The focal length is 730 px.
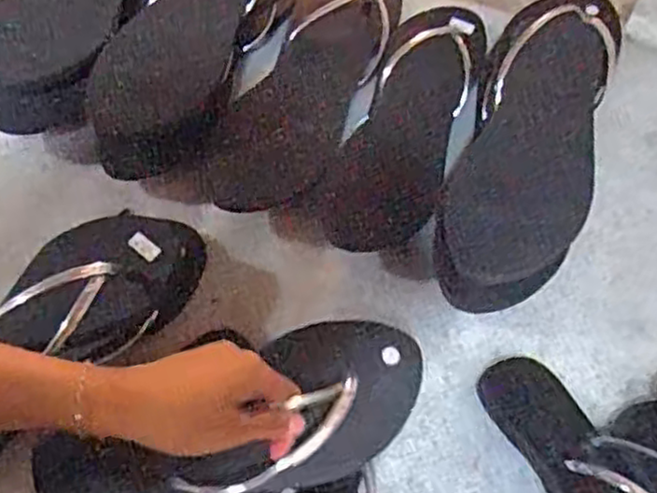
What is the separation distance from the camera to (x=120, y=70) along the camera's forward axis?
62.1 centimetres

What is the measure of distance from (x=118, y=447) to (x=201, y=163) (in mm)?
257

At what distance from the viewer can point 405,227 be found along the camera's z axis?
0.64 metres

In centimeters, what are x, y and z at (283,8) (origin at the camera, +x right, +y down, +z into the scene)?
(-4.4, -23.1, 71.0)

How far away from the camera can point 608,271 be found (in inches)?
25.29

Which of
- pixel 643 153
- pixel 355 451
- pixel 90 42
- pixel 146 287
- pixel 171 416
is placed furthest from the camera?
pixel 643 153

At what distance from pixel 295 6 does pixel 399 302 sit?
311 millimetres

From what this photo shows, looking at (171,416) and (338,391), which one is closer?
(171,416)

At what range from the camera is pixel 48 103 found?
602 mm

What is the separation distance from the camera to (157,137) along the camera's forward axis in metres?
0.64

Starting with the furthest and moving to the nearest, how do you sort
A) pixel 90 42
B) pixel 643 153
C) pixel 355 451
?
pixel 643 153
pixel 90 42
pixel 355 451

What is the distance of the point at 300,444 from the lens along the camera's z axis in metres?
0.44

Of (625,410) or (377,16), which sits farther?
(377,16)

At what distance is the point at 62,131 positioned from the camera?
62.0 cm

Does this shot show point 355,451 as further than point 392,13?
No

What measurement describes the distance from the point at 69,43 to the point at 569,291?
0.47 meters

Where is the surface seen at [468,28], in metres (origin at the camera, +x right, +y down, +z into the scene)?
(0.137, -0.216, 0.738)

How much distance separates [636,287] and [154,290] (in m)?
0.40

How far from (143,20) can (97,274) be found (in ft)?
0.83

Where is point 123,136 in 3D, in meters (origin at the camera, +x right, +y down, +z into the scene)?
(-0.180, -0.096, 0.630)

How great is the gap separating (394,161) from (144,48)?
0.24m

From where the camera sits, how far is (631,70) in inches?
29.31

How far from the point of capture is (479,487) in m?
0.56
